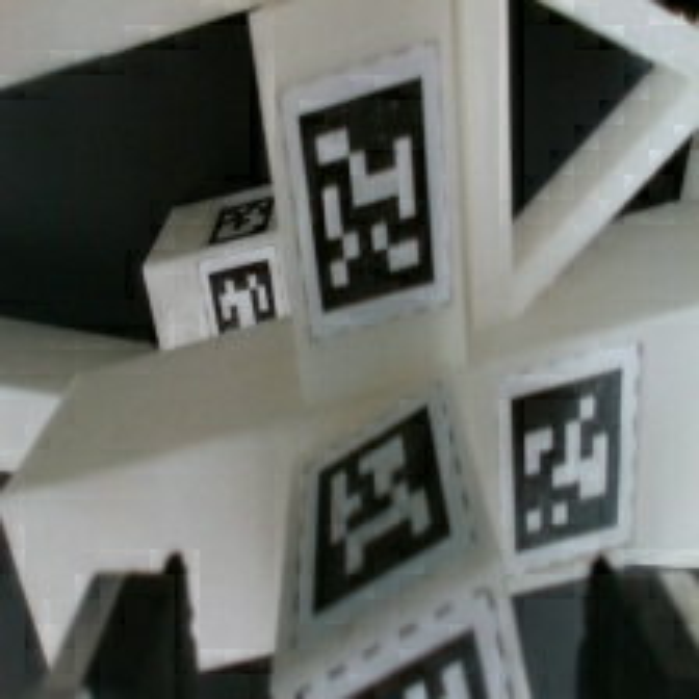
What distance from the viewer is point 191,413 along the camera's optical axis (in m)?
0.098

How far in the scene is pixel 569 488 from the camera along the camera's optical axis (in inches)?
3.80

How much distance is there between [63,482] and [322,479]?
0.051 m

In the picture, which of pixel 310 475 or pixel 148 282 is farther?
pixel 148 282

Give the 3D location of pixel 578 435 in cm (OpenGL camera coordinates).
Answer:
(4.3, -1.0, -9.4)

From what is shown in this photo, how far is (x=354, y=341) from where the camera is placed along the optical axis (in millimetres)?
91

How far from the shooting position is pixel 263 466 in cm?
9.4

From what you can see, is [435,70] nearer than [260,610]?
Yes

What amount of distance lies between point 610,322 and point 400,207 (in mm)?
40

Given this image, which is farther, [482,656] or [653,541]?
[653,541]

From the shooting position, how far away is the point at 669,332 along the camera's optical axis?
0.089m

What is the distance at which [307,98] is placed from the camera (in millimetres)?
81

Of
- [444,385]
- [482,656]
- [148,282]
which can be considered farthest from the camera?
[148,282]

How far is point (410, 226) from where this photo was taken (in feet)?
0.281

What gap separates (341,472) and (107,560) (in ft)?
0.161

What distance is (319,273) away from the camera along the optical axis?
0.088 metres

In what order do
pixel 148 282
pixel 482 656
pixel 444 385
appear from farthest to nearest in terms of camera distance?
pixel 148 282 > pixel 444 385 > pixel 482 656

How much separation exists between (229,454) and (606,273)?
0.076 metres

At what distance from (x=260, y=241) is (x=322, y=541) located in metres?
0.085

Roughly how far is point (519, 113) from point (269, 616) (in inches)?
5.04

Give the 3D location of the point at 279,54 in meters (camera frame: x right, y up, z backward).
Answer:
(-0.012, 0.026, -0.079)

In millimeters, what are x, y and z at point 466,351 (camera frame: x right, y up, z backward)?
(21, -1, -93)

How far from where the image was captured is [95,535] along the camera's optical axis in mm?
97
